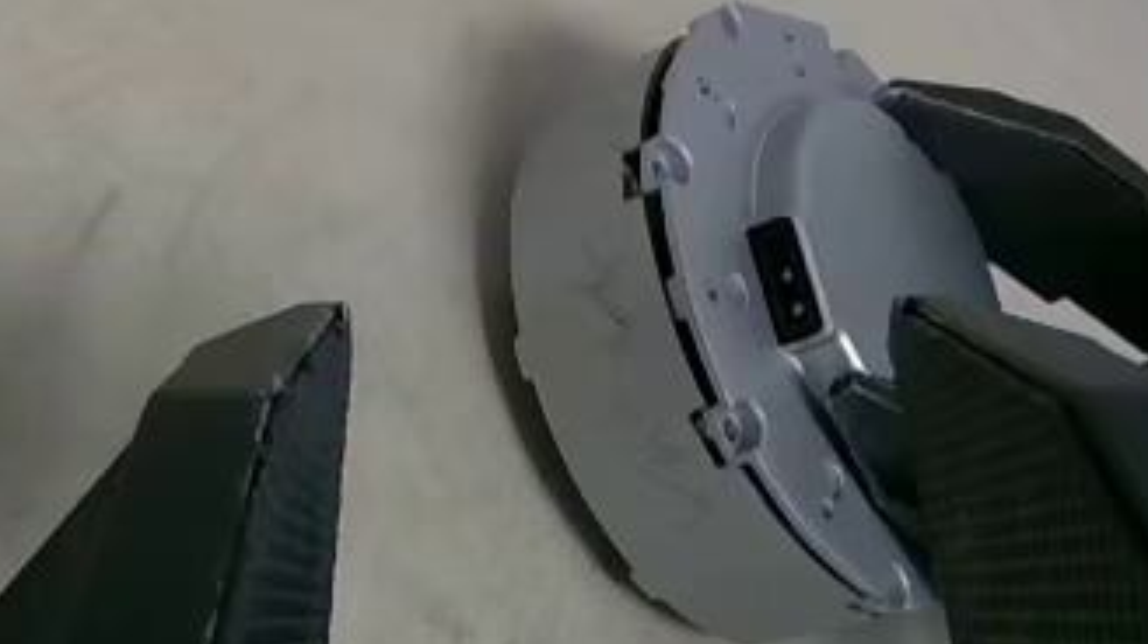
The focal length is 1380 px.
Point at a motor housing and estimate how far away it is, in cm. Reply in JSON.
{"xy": [575, 323], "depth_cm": 17.7}
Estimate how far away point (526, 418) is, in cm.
19.0
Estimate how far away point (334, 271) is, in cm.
17.4
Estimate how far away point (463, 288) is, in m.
0.191
